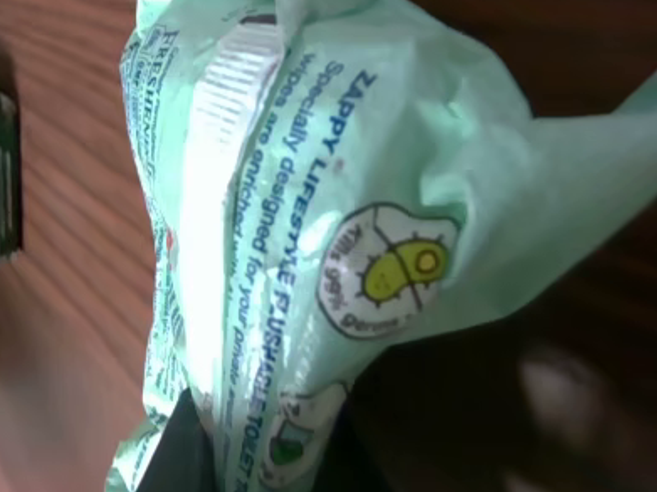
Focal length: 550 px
Need depth of the surface at x=404, y=9 from the camera. Answer in mm. 71
Find the distance between the surface at x=231, y=318 and the surface at x=635, y=370. Answer in mm. 48
please estimate depth for the surface at x=530, y=348
Answer in mm. 78
Camera distance of the surface at x=635, y=370 in mm? 71
